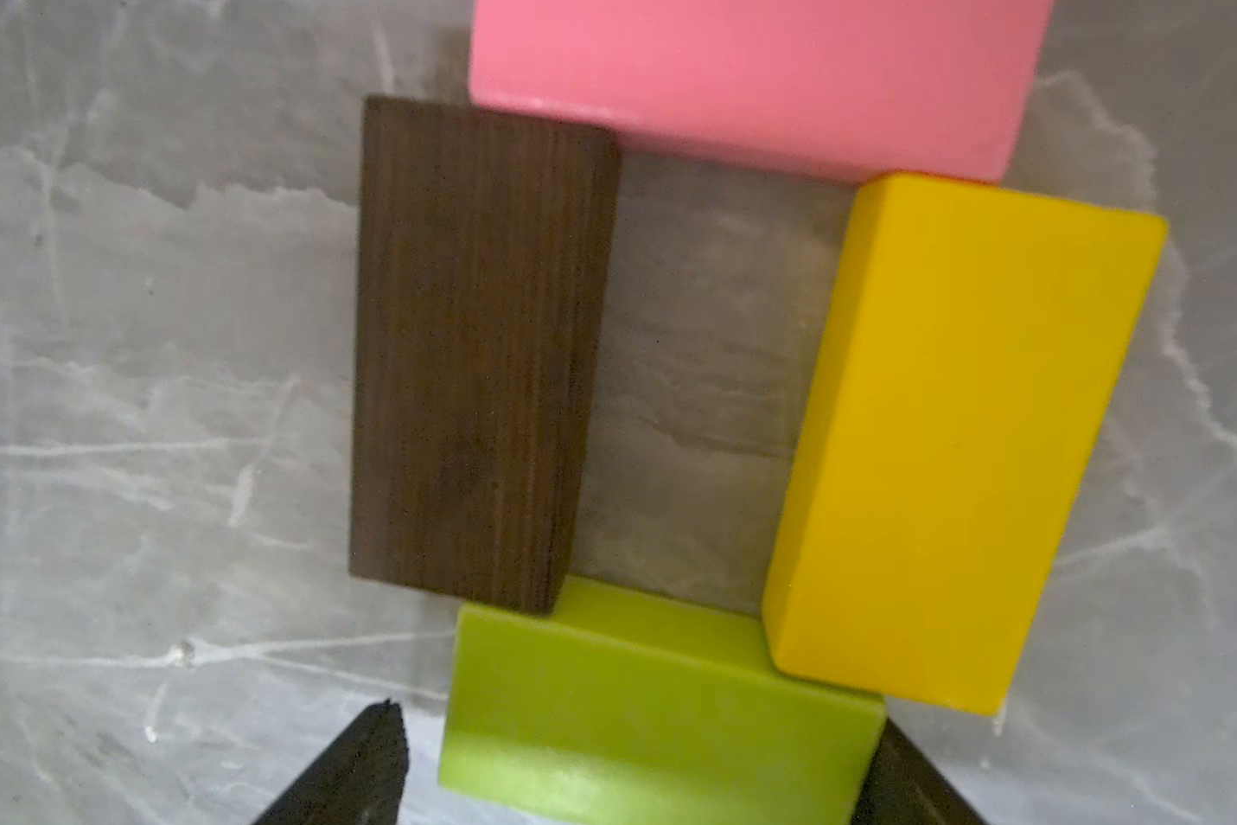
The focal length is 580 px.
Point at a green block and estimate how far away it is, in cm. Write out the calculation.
Position in the image: (650, 745)
Endpoints: (452, 670), (866, 770)
Size in pixels = √((866 - 452)² + (770 - 670)²) = 426 px
Real size ≈ 5.5 cm
Distance from the camera = focal length × real size / size in pixels = 580 × 5.5 / 426 = 7.5 cm
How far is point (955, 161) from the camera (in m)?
0.061
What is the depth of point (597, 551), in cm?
8.3
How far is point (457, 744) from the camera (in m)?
0.080
